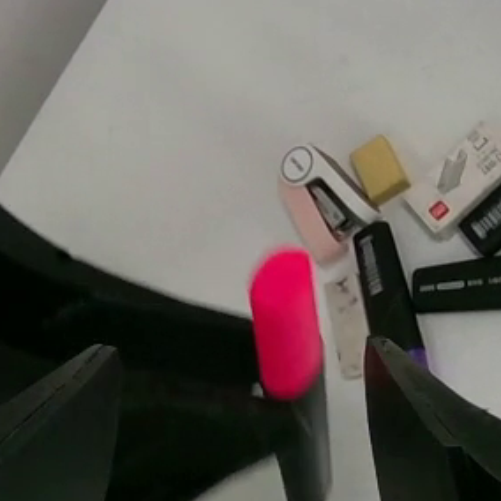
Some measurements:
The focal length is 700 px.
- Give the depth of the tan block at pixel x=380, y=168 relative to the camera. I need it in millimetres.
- around 378 mm
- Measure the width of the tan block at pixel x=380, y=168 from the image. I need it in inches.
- around 1.0 in
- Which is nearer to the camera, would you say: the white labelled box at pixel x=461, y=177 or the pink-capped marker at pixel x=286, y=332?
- the pink-capped marker
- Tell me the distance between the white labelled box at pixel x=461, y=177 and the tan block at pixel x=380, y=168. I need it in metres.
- around 0.048 m
